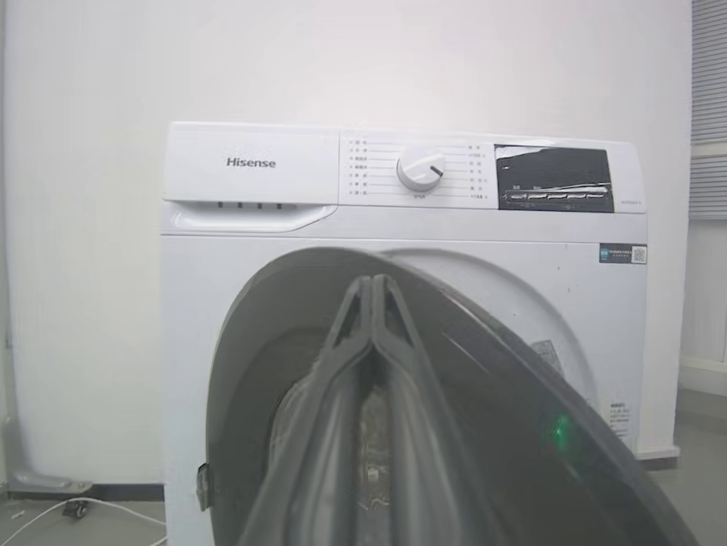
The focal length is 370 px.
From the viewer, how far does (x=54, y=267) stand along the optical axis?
1002 millimetres

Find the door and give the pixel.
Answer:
[514, 424]

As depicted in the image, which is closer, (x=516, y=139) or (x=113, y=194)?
(x=516, y=139)

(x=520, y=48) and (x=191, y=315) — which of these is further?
(x=520, y=48)

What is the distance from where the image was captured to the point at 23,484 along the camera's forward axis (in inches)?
40.13

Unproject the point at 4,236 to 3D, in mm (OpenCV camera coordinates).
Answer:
(-934, -96, 993)

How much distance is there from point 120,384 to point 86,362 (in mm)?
106

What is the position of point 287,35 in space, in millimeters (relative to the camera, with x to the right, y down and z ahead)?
(-203, -631, 975)

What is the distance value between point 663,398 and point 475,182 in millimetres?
1163

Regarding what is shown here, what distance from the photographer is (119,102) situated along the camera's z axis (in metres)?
0.974

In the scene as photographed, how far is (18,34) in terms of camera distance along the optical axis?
94.5 cm

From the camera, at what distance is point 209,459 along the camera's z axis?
16.79 inches

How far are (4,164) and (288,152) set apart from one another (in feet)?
3.263

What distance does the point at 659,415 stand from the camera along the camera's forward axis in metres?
1.111

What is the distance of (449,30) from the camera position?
98.6 centimetres

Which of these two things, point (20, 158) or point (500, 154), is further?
point (20, 158)

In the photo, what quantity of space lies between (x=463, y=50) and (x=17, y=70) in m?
1.172

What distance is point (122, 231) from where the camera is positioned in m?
1.005
